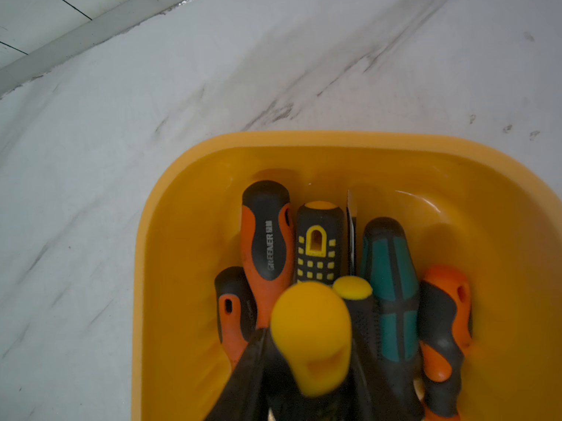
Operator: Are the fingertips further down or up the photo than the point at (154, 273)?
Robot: down
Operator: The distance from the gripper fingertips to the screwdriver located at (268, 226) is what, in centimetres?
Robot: 5.4 centimetres
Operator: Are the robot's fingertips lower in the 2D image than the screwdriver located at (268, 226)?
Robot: yes
